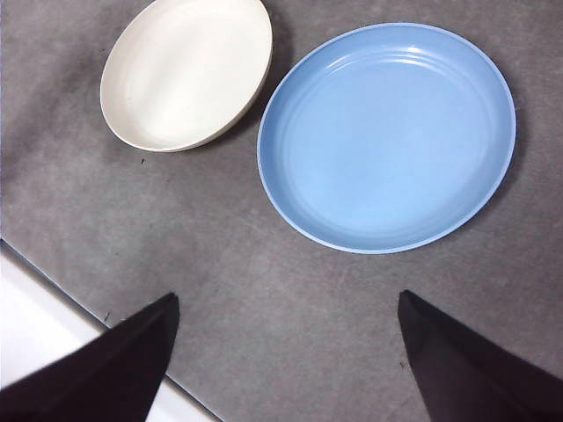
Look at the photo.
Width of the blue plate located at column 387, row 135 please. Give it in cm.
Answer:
Around 19.8 centimetres, I'd say.
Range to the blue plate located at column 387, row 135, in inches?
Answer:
13.2 inches, roughly.
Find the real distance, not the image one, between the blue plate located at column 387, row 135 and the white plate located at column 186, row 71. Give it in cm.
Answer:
Roughly 22.8 centimetres in a straight line.
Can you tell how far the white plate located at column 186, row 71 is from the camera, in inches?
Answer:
Depth: 16.6 inches.
